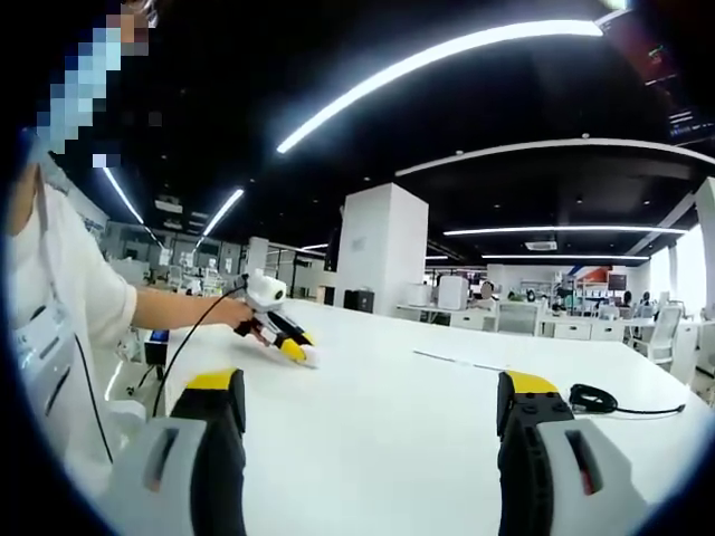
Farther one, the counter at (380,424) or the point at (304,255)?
The point at (304,255).

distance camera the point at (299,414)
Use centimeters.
23.6 cm.

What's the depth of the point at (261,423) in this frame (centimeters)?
19.7 cm.

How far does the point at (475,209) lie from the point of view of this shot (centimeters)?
420.6 cm.

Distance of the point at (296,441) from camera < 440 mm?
Yes.

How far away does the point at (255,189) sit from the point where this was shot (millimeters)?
4030 mm.

